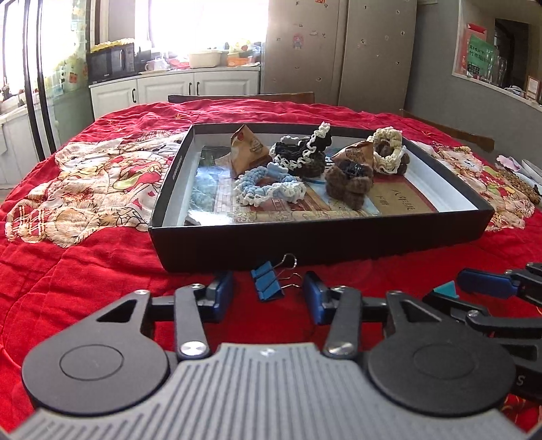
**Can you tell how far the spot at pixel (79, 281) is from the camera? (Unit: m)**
0.148 m

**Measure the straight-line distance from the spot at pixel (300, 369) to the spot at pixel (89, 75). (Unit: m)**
2.317 m

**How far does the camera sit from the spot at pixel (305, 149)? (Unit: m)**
0.248 m

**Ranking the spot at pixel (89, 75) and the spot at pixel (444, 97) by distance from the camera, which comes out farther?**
the spot at pixel (89, 75)

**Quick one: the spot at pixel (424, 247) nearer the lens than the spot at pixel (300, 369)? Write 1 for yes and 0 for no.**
0

